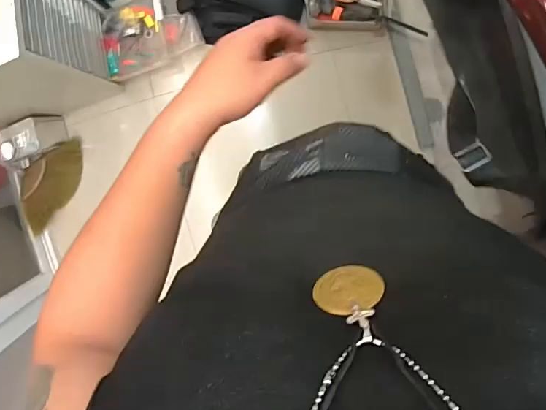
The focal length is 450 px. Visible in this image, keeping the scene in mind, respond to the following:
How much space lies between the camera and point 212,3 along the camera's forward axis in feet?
4.390

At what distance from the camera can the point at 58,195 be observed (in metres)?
1.410

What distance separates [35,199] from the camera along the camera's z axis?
135.2 cm

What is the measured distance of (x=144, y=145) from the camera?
400 mm

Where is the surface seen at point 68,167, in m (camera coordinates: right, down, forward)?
(-0.709, -0.120, 1.430)

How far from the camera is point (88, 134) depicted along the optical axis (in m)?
1.461

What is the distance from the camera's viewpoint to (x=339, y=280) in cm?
28.4

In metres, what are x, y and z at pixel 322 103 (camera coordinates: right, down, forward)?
(0.159, -0.332, 1.432)

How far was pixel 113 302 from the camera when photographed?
0.335 m

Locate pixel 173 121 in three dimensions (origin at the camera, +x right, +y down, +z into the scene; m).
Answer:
(-0.092, -0.075, 0.398)

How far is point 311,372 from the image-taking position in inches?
8.30

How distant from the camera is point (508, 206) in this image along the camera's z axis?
1.488m
